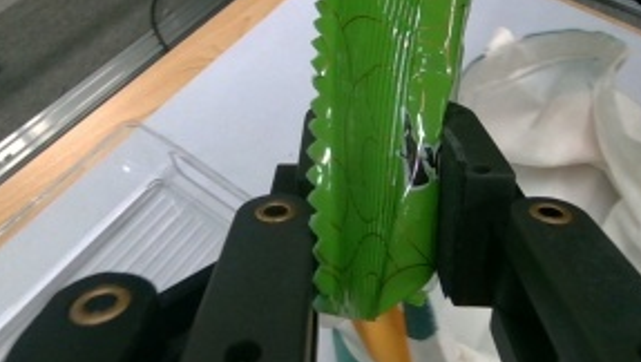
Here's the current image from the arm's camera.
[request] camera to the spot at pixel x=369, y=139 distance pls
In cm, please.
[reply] 8.3 centimetres
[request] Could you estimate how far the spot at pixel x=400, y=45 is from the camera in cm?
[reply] 8.1 centimetres
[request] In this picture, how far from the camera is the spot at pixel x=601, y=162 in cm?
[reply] 39.3 centimetres
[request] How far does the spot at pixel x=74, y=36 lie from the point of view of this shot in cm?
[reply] 141.8 centimetres
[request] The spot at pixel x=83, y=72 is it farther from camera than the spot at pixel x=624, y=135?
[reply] yes
